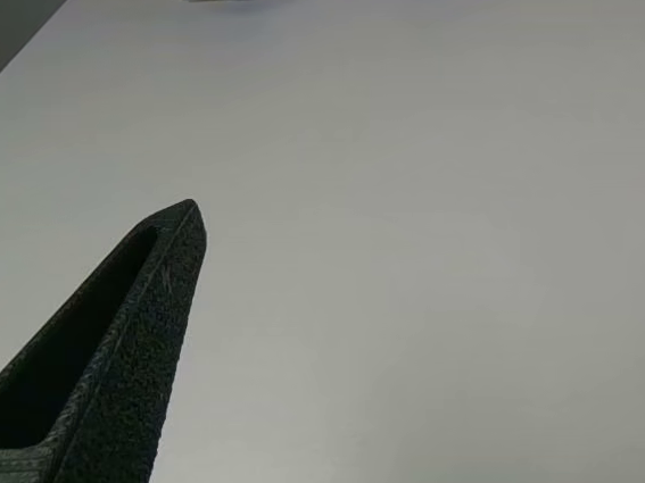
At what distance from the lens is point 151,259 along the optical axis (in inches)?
4.22

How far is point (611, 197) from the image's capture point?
1.027ft

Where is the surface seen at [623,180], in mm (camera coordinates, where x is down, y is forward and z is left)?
(-28, 321, -139)

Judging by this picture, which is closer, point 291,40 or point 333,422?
point 333,422

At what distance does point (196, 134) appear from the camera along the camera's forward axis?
15.96 inches

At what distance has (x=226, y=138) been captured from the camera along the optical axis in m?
0.399

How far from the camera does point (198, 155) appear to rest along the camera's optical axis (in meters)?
0.389

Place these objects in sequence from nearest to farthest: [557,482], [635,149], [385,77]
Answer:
[557,482] → [635,149] → [385,77]

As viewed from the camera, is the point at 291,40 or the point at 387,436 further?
the point at 291,40

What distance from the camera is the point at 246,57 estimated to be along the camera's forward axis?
464mm

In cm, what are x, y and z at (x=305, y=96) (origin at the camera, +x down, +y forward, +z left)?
(-8.1, 41.7, 0.8)

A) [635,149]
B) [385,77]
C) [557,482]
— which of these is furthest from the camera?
[385,77]

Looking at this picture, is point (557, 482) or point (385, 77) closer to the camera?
point (557, 482)

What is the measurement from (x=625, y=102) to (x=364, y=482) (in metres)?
0.247

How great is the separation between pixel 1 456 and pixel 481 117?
330mm

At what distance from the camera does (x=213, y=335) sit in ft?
0.961

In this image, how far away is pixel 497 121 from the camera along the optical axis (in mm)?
371

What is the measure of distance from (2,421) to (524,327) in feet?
0.701

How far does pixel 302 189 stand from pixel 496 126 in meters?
0.105

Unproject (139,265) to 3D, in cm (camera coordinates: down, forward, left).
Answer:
(0.3, 10.8, 2.5)

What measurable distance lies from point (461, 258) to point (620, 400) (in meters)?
0.090

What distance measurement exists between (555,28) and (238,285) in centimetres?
26.2

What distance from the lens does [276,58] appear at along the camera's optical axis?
458mm
